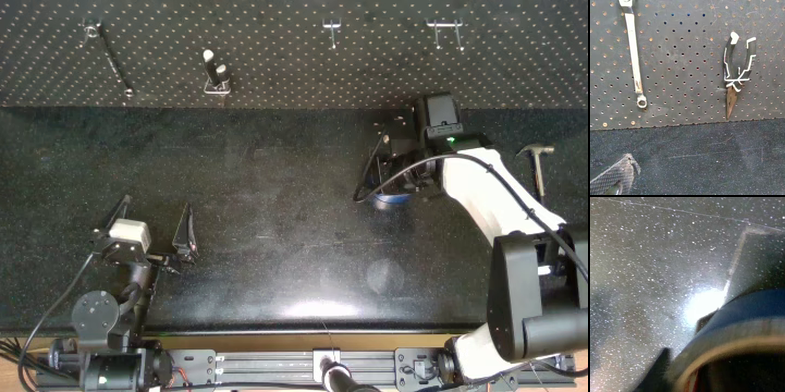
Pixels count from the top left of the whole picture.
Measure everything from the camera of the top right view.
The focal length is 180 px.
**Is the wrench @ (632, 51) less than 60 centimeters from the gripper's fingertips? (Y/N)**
Y.

